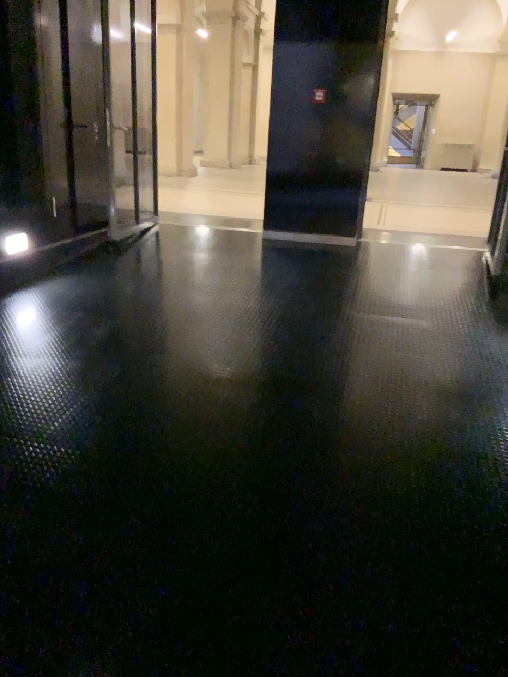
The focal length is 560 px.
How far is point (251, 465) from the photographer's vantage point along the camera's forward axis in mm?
2416

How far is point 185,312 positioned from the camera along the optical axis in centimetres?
406

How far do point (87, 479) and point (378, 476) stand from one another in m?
1.20

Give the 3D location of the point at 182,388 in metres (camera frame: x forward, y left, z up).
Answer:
(3.02, 0.38, -0.31)

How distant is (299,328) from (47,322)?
172 cm

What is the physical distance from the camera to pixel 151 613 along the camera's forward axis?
1705 millimetres

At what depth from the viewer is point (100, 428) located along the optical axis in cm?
262

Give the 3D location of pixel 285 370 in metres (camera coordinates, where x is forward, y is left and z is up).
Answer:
(3.26, -0.19, -0.23)

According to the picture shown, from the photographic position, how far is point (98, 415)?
8.95 feet

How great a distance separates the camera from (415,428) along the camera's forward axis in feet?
8.97

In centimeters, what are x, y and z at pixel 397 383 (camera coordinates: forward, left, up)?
(315, -80, -29)

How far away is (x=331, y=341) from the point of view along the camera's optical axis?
3.65m

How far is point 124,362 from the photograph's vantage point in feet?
10.7

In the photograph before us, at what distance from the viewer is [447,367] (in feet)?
11.1

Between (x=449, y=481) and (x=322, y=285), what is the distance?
101 inches
